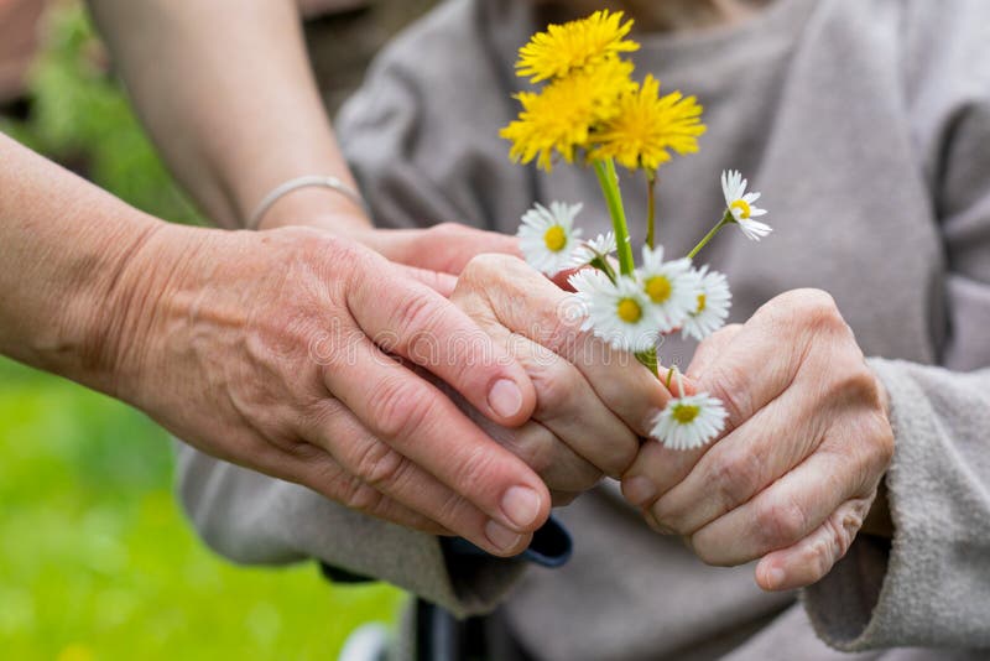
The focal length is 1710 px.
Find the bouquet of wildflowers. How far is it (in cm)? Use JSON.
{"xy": [642, 145], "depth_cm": 59.5}
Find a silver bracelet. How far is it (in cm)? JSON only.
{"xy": [303, 185], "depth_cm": 87.0}
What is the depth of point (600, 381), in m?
0.664
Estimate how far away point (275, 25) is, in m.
0.940
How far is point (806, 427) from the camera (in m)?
0.680
